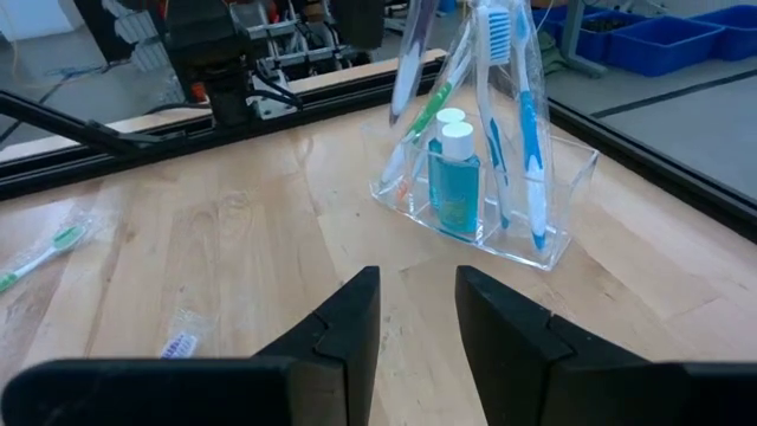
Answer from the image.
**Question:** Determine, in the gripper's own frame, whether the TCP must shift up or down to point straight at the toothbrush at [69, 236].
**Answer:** The gripper should go down.

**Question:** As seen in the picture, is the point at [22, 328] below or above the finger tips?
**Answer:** The point at [22, 328] appears below the finger tips in the picture.

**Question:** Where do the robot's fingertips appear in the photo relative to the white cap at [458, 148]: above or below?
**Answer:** The robot's fingertips appear below the white cap at [458, 148] in the photo.

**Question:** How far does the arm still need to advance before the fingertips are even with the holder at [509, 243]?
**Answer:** 0.185 m from the fingertips.

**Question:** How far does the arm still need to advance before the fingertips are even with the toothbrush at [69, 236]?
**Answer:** 0.254 m from the fingertips.

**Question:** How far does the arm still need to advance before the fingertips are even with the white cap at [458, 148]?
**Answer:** 0.177 m from the fingertips.

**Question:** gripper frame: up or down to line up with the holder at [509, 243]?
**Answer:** The gripper should go down.

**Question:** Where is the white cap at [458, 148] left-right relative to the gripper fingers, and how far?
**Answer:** Best guess: 0.045 m right.

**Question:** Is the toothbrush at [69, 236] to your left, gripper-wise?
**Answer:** yes

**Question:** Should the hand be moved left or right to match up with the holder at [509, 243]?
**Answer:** Right, judging by the image.

